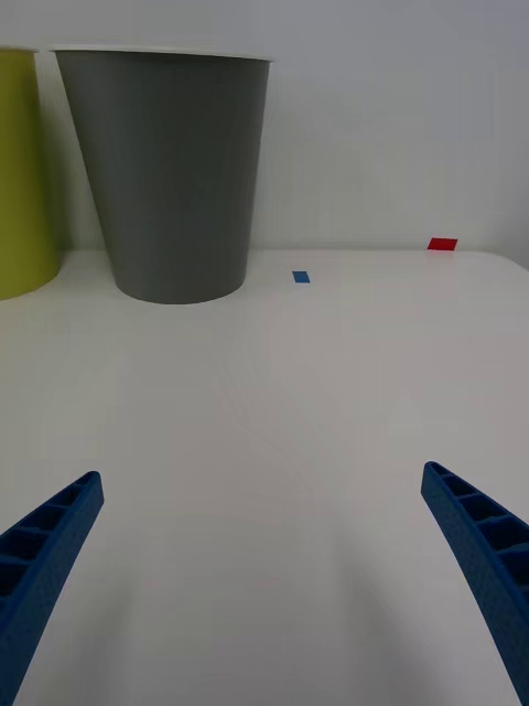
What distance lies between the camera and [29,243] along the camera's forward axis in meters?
0.461

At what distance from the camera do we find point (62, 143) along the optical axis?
52.8 centimetres

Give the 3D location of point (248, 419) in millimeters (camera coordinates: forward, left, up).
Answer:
(316, 11, -48)

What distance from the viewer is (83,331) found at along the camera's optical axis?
412mm

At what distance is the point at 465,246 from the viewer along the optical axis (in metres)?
0.671

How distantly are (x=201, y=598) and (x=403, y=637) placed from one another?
9.5cm

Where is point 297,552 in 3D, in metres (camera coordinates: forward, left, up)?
(0.229, -0.018, -0.105)

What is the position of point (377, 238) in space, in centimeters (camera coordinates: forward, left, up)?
(64.9, -17.2, 17.3)

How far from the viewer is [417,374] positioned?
37.4 centimetres

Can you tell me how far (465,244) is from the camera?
0.668 m

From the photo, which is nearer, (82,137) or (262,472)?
(262,472)

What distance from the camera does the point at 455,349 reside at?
0.413m

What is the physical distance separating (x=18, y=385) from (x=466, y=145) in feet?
2.020

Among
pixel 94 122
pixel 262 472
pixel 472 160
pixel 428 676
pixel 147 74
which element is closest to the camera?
pixel 428 676

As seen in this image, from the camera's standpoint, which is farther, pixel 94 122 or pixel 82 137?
pixel 82 137

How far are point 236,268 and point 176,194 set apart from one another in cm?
11.7

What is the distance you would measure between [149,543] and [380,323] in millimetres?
317

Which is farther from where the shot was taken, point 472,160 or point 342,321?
point 472,160

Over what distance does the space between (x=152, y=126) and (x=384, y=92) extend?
13.11 inches

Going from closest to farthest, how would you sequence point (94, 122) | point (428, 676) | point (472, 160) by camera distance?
point (428, 676) → point (94, 122) → point (472, 160)

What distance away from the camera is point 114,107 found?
353mm

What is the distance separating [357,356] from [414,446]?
114 mm

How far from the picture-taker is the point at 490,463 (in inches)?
11.37
